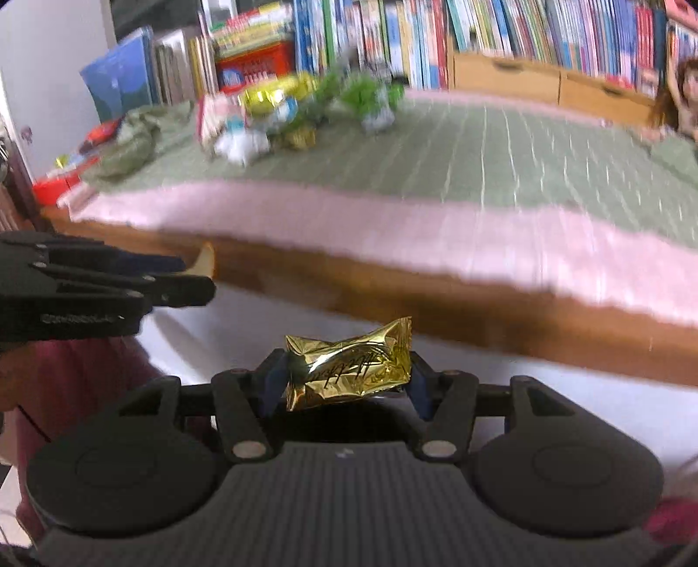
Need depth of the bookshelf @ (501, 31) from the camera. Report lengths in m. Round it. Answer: Approximately 0.49 metres.
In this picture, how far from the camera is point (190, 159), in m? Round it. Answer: Approximately 0.37 metres.
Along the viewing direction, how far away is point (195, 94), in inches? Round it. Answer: Approximately 25 inches.
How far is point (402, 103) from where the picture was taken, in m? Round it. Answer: Approximately 0.46 metres.
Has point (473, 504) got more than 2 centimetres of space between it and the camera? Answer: Yes.
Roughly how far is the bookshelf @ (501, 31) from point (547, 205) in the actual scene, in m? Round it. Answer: Approximately 0.58 metres.
